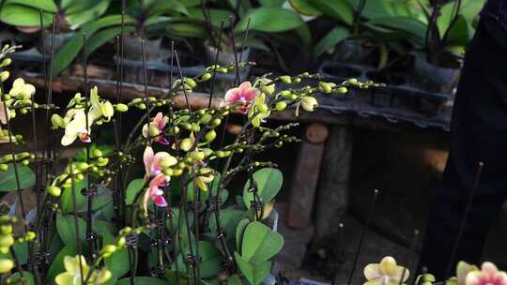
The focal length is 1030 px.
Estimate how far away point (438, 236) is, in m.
2.13
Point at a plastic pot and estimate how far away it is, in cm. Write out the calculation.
Pixel: (434, 77)
Endpoints: (413, 70), (455, 83)
Span in pixels = sqrt((455 - 413)^2 + (83 - 70)^2) = 44 px
Physical span: about 10.1 cm
Distance from the camera = focal length * physical span / span in pixels = 1030 * 10.1 / 44 = 236.4 cm
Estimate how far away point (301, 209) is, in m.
2.49
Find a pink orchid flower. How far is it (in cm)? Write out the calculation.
Pixel: (156, 192)
Endpoints: (146, 211), (162, 174)
Span in pixels = sqrt((162 - 146)^2 + (211 - 174)^2) = 40 px
Physical span: about 5.4 cm
Distance from the camera = focal length * physical span / span in pixels = 1030 * 5.4 / 40 = 139.1 cm
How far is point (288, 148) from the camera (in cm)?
289.9
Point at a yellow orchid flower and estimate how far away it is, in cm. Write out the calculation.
Pixel: (76, 127)
Endpoints: (70, 143), (83, 109)
Span in pixels = sqrt((83 - 70)^2 + (143 - 109)^2) = 36 px
Physical span: about 5.3 cm
Distance from the camera = focal length * physical span / span in pixels = 1030 * 5.3 / 36 = 151.6 cm
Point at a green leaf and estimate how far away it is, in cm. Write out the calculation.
Pixel: (77, 40)
Endpoints: (53, 65), (120, 15)
Span in pixels = sqrt((120 - 53)^2 + (65 - 15)^2) = 84 px
Physical span: about 18.9 cm
Distance from the camera = focal length * physical span / span in pixels = 1030 * 18.9 / 84 = 231.8 cm
